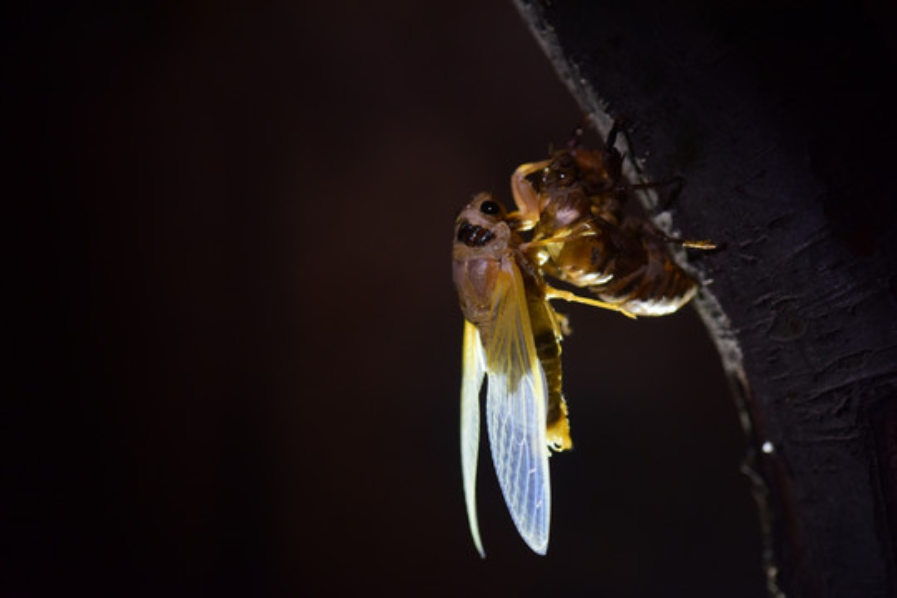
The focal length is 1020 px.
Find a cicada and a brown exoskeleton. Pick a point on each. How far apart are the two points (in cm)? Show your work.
Cicada: at (509, 366), depth ≈ 15.7 cm
Brown exoskeleton: at (598, 231), depth ≈ 15.7 cm
Difference in the image plane ≈ 2.5 cm
Depth difference = 15.7 - 15.7 = 0.0 cm
Total distance = √(difference in the image plane² + depth difference²) = √(2.5² + 0.0²) = 2.5 cm
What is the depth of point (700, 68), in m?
0.11
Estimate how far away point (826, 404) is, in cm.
11.6
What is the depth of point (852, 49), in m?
0.11
